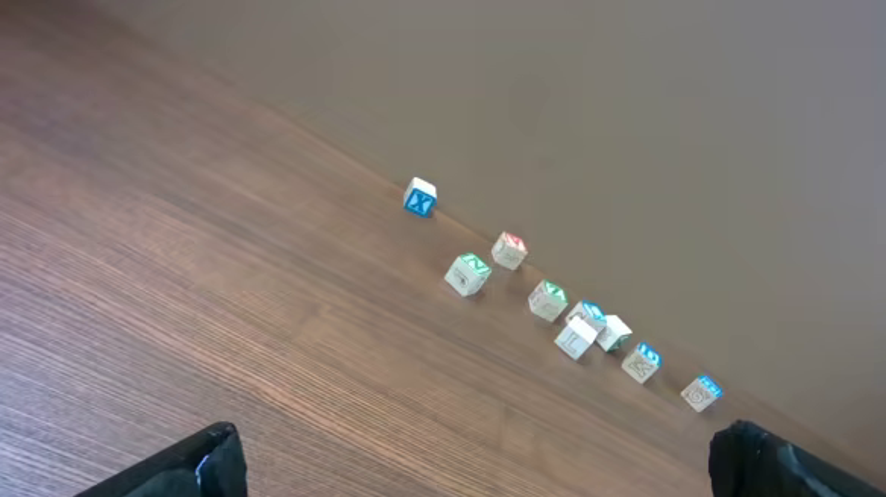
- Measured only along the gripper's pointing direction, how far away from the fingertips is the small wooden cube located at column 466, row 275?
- Approx. 0.365 m.
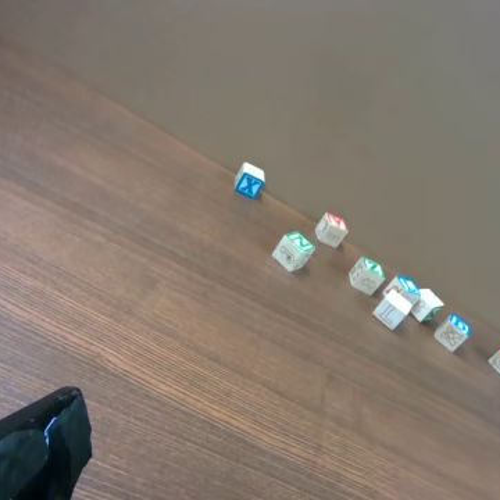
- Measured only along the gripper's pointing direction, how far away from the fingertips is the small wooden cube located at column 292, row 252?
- Approx. 0.365 m.
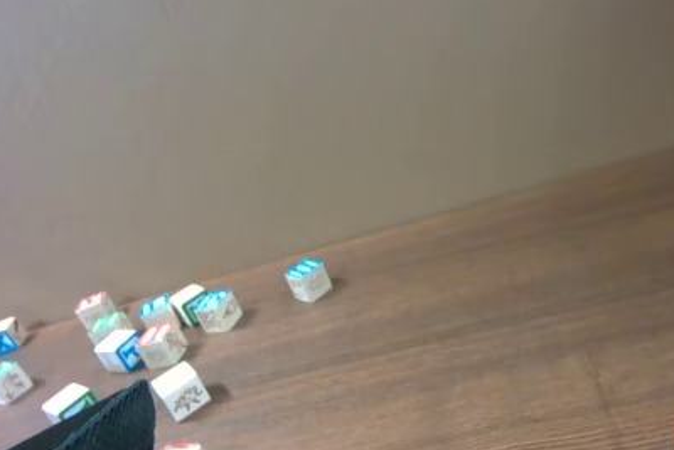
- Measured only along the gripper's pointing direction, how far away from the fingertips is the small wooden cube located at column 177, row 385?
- Approx. 0.262 m.
